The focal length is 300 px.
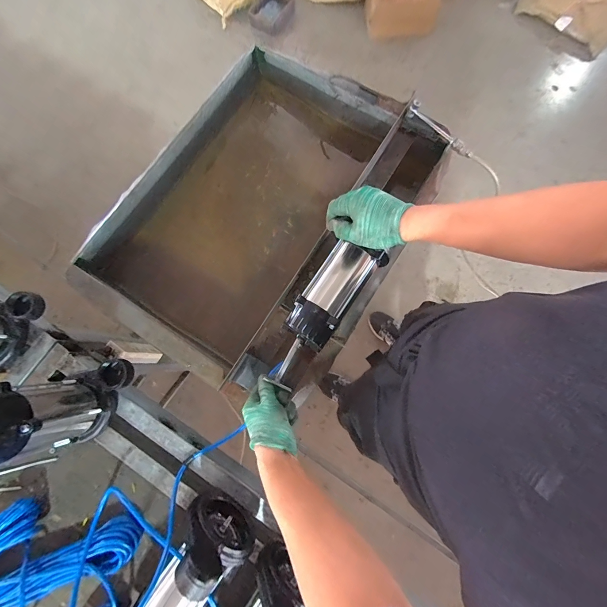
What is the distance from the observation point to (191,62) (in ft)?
6.267

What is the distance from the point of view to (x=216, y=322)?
79.0cm

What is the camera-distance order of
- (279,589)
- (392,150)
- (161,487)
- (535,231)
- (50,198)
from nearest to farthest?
(535,231)
(279,589)
(161,487)
(392,150)
(50,198)

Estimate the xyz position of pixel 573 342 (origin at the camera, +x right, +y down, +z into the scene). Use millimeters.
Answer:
(203, 29, 228)

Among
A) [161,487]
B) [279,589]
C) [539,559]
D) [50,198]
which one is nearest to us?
[539,559]

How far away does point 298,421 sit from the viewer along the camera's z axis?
4.543 ft

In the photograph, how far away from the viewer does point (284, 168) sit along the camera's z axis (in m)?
0.927

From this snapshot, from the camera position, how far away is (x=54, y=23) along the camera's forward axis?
1.677 metres

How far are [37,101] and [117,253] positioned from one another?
1.723 metres

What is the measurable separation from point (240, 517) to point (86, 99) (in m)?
2.340

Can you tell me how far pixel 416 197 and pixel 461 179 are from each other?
4.093 ft

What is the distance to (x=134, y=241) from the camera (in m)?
0.786

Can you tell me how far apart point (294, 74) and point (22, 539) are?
1.138 m

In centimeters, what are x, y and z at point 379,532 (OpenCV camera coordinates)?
(32.5, 97.4, 129.2)

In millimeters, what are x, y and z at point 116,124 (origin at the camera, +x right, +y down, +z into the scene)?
(-1162, -1113, 1885)

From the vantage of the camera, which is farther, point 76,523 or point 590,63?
point 590,63

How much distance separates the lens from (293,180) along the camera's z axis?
0.918 metres

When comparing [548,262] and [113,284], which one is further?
[113,284]

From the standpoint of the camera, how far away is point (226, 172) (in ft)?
2.840

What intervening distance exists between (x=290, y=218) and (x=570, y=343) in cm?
74.9

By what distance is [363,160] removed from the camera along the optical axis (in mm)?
879

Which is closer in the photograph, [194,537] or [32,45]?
[194,537]

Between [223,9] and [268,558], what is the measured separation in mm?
2594
